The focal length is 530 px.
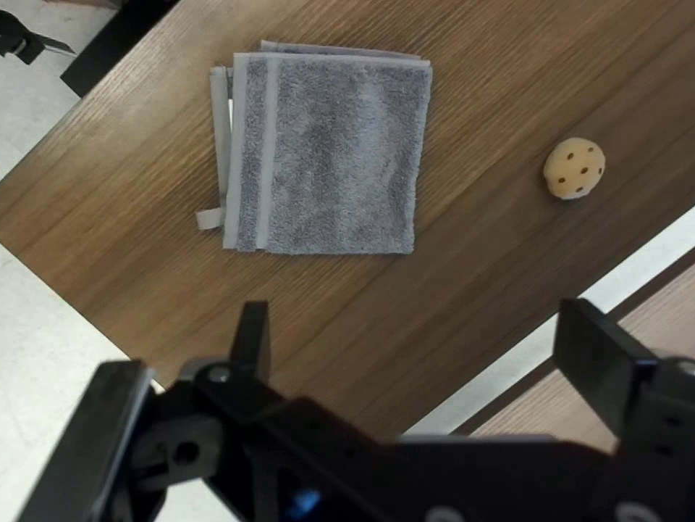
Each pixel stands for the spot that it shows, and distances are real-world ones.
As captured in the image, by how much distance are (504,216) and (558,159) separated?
6.8 cm

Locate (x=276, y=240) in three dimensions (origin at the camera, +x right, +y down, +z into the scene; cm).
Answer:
(-6.4, -1.8, 47.3)

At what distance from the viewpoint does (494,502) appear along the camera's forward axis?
0.082 meters

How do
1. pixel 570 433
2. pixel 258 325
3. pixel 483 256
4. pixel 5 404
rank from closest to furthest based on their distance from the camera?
pixel 258 325, pixel 570 433, pixel 483 256, pixel 5 404

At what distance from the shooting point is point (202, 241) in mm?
482

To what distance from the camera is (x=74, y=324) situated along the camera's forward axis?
1.156 m

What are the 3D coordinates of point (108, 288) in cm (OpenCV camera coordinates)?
(-22.3, 2.6, 48.5)

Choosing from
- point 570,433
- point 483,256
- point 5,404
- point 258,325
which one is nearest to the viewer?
point 258,325

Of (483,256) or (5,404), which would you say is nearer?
(483,256)

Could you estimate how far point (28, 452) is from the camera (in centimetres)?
123.6

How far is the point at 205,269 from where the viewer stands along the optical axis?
19.29 inches

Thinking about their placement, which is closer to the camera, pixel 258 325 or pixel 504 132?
pixel 258 325

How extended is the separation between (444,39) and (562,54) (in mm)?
105

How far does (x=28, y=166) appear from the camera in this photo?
448 mm

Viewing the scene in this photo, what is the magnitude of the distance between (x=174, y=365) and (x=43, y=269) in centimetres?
14.9

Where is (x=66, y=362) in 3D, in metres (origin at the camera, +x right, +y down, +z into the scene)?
(-0.637, 0.231, 1.177)

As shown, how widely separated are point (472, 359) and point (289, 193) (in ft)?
0.818

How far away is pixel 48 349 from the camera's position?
1165mm

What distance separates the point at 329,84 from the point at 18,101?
0.911m

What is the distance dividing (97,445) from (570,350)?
0.420 feet

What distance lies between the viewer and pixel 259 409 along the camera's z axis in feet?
0.331

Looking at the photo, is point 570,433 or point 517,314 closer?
point 570,433

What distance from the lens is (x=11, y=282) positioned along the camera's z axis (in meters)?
1.118
